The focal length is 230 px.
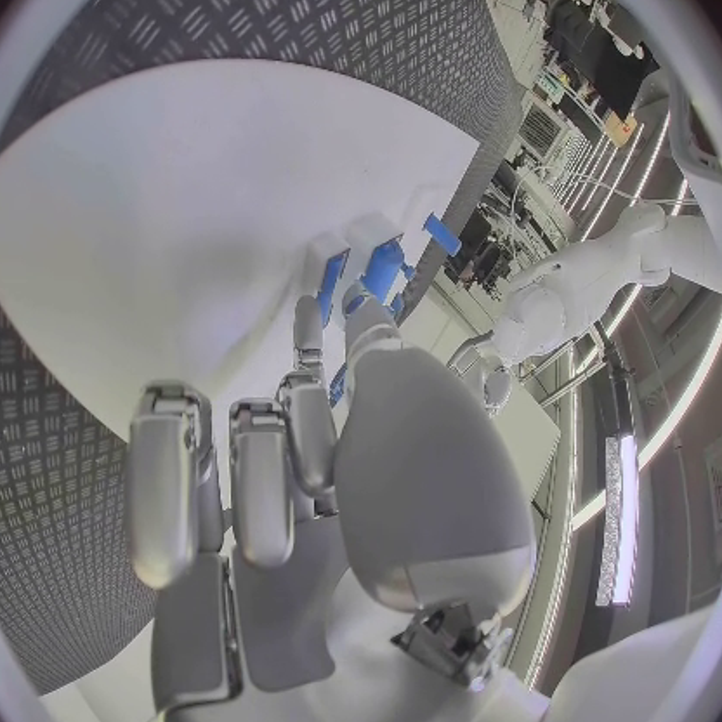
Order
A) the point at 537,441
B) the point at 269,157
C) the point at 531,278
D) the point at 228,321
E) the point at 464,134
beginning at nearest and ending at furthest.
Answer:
the point at 269,157 < the point at 228,321 < the point at 464,134 < the point at 531,278 < the point at 537,441

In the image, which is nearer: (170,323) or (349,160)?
(170,323)

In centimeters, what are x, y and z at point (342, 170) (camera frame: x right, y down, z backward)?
(-0.8, -7.2, -9.6)

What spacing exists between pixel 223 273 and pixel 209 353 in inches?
1.30

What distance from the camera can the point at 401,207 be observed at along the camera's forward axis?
17.0cm

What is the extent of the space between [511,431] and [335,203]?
4.307 feet

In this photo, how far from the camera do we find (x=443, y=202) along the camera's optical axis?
254 mm

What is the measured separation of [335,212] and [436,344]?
1192 millimetres

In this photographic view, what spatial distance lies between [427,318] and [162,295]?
1260mm

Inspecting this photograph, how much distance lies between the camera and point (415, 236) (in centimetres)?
24.5

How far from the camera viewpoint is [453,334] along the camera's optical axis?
1207 millimetres

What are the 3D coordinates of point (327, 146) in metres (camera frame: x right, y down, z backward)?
(-0.013, -0.071, -0.080)

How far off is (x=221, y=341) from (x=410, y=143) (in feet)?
0.473

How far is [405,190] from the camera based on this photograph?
15.7cm

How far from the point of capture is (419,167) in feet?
0.499

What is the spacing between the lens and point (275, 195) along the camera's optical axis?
0.076 metres

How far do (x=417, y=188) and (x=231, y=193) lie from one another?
6.25 inches

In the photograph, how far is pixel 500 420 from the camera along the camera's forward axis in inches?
43.40

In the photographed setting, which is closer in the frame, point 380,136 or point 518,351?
point 380,136

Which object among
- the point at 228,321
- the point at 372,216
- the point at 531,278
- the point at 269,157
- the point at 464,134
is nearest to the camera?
the point at 269,157

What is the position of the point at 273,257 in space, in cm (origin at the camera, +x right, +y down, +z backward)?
(-3.8, -3.7, -9.5)

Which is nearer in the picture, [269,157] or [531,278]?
[269,157]

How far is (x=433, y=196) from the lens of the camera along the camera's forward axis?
212 millimetres
